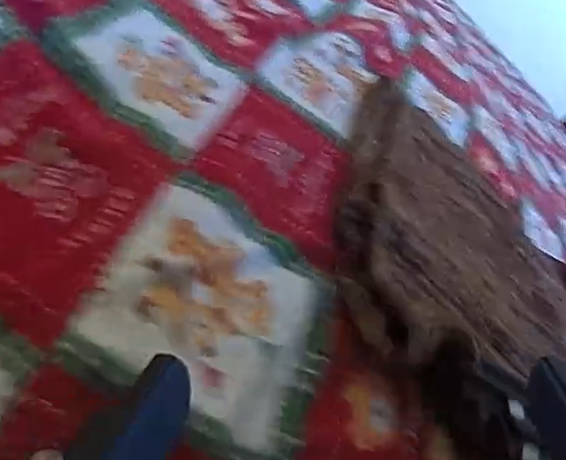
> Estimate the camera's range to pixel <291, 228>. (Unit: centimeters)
19.5
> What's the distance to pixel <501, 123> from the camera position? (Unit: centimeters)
56.8
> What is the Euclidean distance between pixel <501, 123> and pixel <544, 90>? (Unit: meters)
1.731
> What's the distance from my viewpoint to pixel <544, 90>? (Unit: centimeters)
195.3
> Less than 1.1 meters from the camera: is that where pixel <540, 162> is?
Yes.
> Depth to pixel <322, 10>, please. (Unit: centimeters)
38.1
